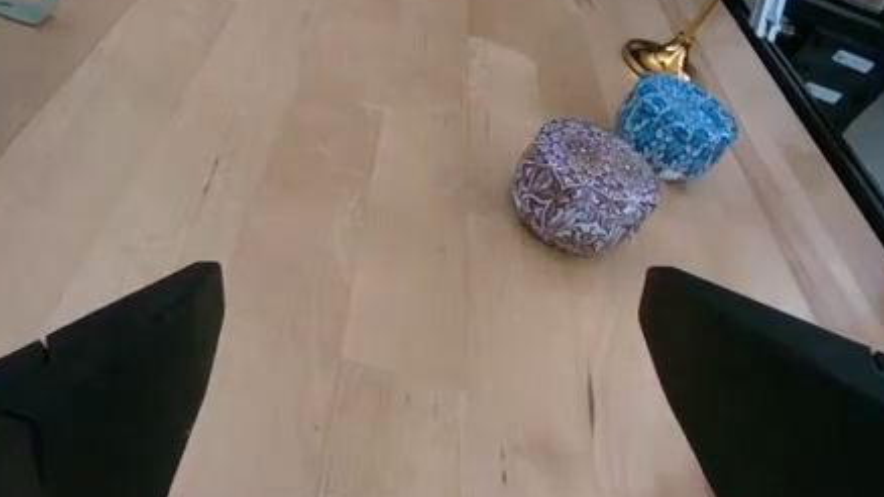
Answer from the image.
Which way must you shift to be aligned with the shiny brass candle stick holder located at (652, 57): left or right? Tell me briefly.
I'd say right.

How far should I advance the hand so its fingertips are level with the shiny brass candle stick holder, in mm? Tell me briefly.
397 millimetres ahead.

